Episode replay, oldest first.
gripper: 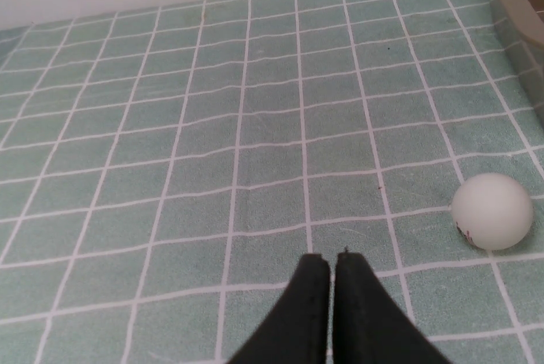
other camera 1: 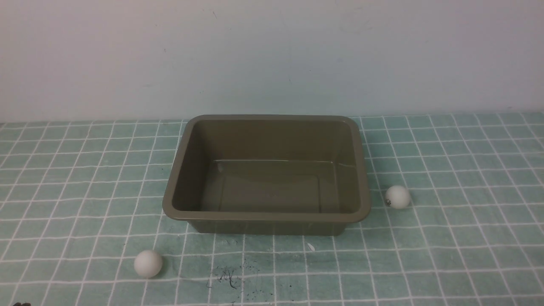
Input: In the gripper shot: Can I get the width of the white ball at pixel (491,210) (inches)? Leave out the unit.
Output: 1.5
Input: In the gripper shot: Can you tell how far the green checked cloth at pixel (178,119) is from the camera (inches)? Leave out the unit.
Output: 15.7
